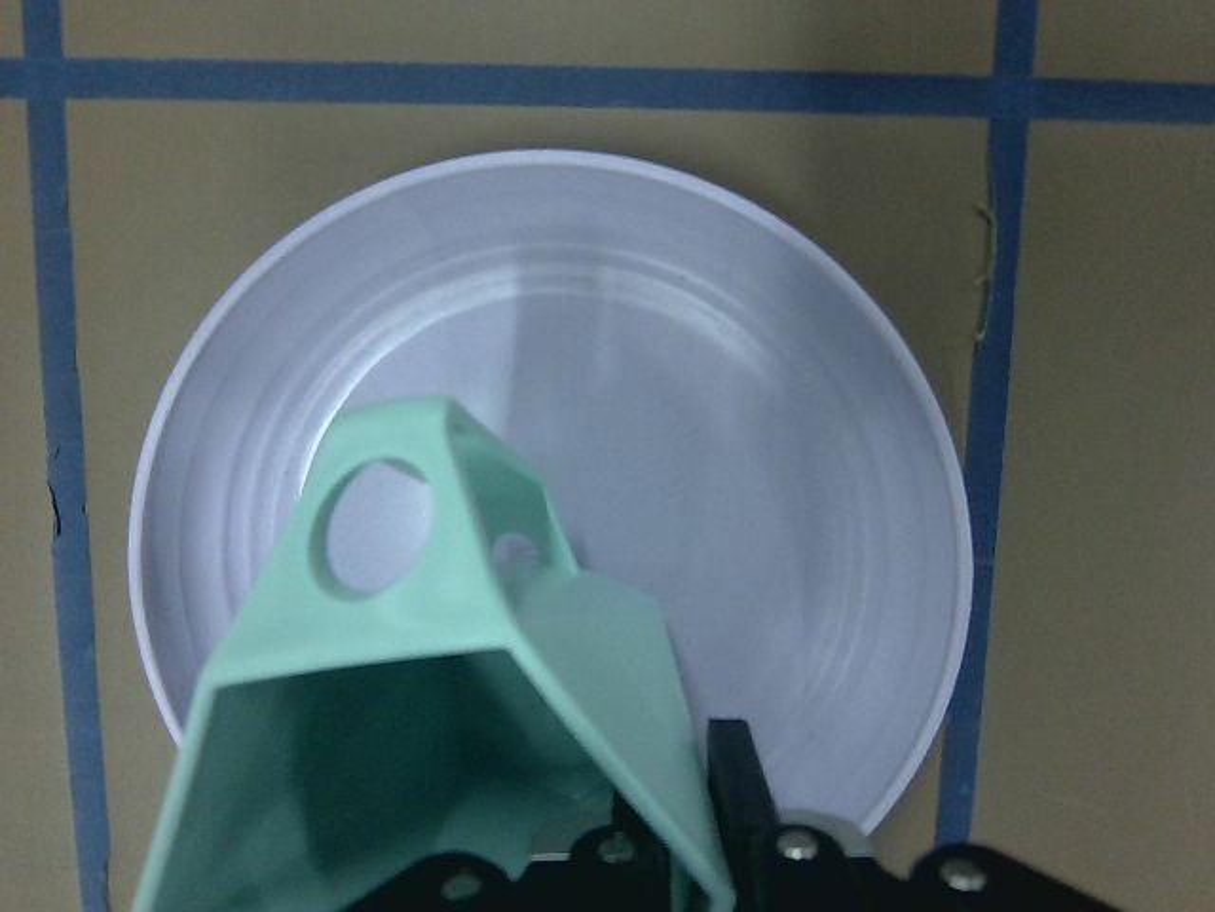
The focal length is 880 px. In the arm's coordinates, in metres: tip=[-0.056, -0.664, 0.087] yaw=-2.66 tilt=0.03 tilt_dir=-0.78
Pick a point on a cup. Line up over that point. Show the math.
Cup: pixel (456, 627)
Where the gripper would land: (680, 775)
Gap right in the picture: about -0.035 m
Gap up in the picture: about 0.035 m
Picture right, in the arm's axes = (cos(yaw), sin(yaw)) = (cos(-2.66), sin(-2.66)) = (-0.886, -0.463)
Picture up, in the arm's axes = (-sin(yaw), cos(yaw)) = (0.463, -0.886)
Move = gap right * picture right + gap up * picture up = -0.035 * (-0.886, -0.463) + 0.035 * (0.463, -0.886) = (0.047, -0.015) m
Goal = tip + move = (-0.056, -0.664) + (0.047, -0.015) = (-0.009, -0.679) m
Distance to move = sqrt(0.047^2 + (-0.015)^2) = 0.049 m
Lined up before the move (within 0.02 m)? 0.049 >= 0.02, so no
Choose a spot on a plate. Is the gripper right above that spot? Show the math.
Plate: pixel (760, 417)
Where the gripper would land: (680, 775)
Gap right in the picture: about 0.024 m
Gap up in the picture: about 0.062 m
Picture right, in the arm's axes = (cos(yaw), sin(yaw)) = (cos(-2.66), sin(-2.66)) = (-0.886, -0.463)
Picture up, in the arm's axes = (-sin(yaw), cos(yaw)) = (0.463, -0.886)
Move = gap right * picture right + gap up * picture up = 0.024 * (-0.886, -0.463) + 0.062 * (0.463, -0.886) = (0.007, -0.066) m
Goal = tip + move = (-0.056, -0.664) + (0.007, -0.066) = (-0.049, -0.730) m
Distance to move = sqrt(0.007^2 + (-0.066)^2) = 0.066 m
Lined up (within 0.02 m)? 0.066 >= 0.02, so no
